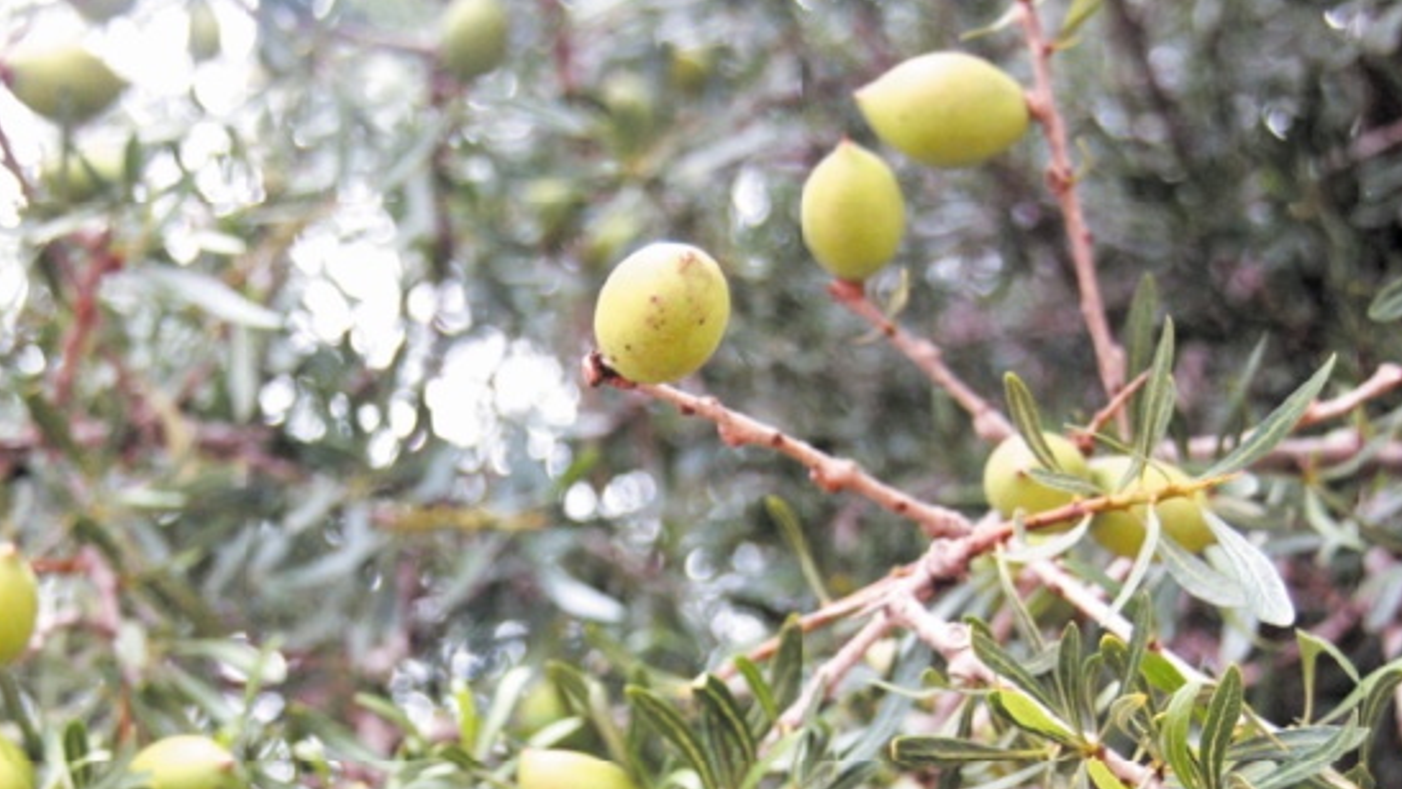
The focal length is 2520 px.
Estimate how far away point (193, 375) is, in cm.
60.9
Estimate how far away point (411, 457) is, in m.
0.61
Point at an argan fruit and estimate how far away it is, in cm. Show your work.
Position in the image: (947, 108)
Endpoints: (857, 103), (1026, 113)
Apparent size = sqrt((1026 - 857)**2 + (113 - 103)**2) = 169 px
Physical size ~ 3.1 cm
Depth = focal length * physical size / apparent size = 2520 * 3.1 / 169 = 46.2 cm
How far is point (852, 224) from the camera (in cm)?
44.4
